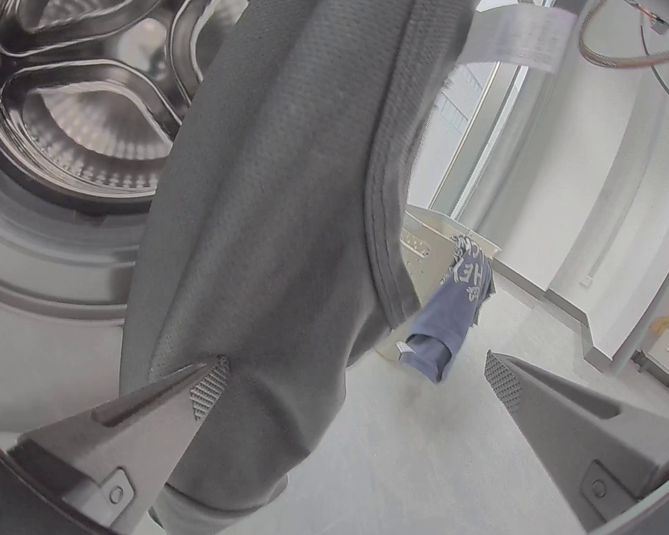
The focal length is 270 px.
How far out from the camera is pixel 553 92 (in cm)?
141.8

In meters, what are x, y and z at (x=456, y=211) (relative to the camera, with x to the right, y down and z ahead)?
(0.899, -0.395, 1.863)

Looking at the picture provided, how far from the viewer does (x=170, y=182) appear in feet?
0.267

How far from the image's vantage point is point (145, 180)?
1.291 ft

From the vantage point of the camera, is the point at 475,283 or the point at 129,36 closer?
the point at 129,36

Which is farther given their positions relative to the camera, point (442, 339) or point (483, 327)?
point (483, 327)

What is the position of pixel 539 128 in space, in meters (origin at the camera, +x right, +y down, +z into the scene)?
(1.555, -1.004, 1.551)

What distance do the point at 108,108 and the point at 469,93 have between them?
190.6 cm

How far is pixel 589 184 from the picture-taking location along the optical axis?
4.671 ft

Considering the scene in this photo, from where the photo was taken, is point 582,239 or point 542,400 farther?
point 582,239

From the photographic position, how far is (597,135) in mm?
1313

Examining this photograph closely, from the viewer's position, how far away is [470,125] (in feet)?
5.135

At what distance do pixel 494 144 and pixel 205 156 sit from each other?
2.137 m

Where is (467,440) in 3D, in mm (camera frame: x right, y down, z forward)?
(289, 402, 534)

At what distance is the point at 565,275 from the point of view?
71.52 inches

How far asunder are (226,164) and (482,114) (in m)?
2.055

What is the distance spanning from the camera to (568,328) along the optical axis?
159.4 cm

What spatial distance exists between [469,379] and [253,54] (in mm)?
897

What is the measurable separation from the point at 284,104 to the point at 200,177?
1.38 inches

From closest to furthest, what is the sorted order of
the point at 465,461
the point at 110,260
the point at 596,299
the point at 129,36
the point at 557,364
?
the point at 110,260 < the point at 129,36 < the point at 465,461 < the point at 557,364 < the point at 596,299

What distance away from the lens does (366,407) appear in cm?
54.1

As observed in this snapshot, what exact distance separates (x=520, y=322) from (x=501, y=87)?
60.99 inches

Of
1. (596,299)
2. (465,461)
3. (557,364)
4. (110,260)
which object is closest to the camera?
(110,260)
